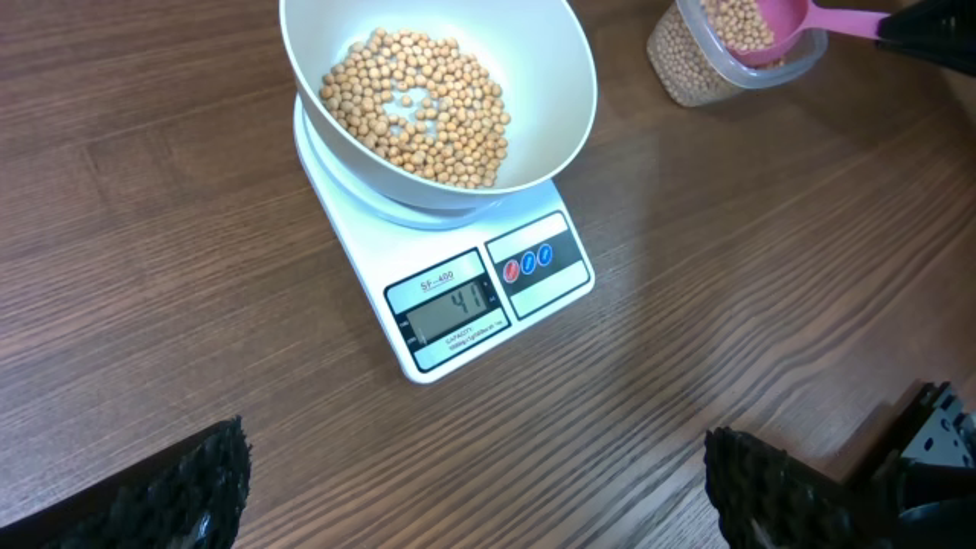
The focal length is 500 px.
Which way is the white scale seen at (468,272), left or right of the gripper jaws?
Left, as far as I can tell.
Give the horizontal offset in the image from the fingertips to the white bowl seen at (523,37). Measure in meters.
About 0.022 m to the right.
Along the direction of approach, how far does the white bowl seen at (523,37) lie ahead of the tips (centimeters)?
27.3 cm or so.
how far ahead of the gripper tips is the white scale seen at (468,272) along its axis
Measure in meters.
0.207 m from the fingertips.
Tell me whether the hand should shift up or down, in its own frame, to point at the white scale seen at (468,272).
The gripper should go down.
